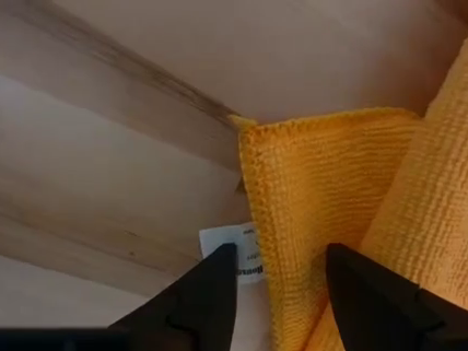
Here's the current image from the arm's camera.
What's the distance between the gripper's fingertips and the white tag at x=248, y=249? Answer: 1.4 cm
